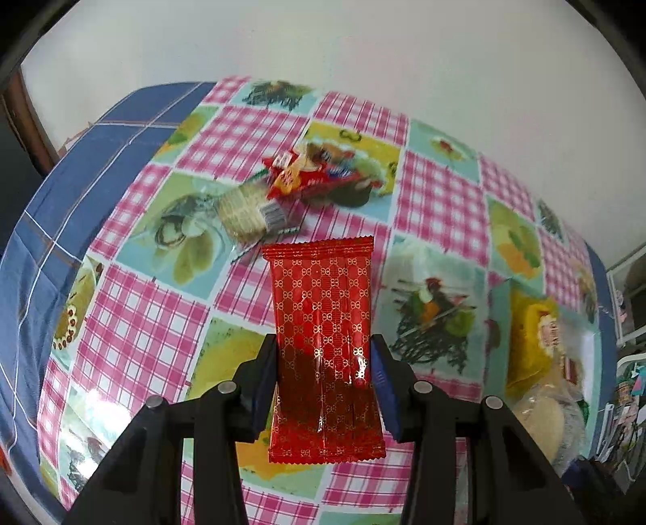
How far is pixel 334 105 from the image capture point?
0.897 feet

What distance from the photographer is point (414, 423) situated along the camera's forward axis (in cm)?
6.3

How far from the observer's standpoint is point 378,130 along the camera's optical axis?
0.884 ft

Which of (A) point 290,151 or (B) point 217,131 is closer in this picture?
(A) point 290,151

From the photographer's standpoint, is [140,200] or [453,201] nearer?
[140,200]

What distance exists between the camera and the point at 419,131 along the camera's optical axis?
0.284m

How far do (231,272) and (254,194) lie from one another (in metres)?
0.068

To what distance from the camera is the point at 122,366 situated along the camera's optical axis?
5.67 inches

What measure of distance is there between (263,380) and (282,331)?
0.110ft

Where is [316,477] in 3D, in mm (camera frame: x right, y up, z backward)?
(-4, -145, -138)

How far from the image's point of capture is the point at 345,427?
0.099 metres

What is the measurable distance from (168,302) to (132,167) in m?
0.201

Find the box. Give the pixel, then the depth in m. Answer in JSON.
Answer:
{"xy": [501, 323], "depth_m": 0.186}

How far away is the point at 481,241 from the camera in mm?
239

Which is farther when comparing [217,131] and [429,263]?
[217,131]

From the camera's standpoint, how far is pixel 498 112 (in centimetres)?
23.2

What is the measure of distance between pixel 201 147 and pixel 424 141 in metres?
0.284

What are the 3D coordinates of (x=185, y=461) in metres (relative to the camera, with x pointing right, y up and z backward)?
(-0.102, -0.138, -0.126)

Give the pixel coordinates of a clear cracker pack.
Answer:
(246, 210)

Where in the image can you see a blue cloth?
(36, 258)
